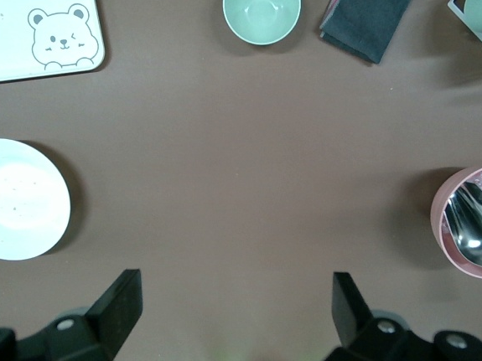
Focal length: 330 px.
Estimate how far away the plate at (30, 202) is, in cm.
61.5
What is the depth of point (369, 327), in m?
0.11
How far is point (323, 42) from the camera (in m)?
0.56
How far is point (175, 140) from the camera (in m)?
0.59
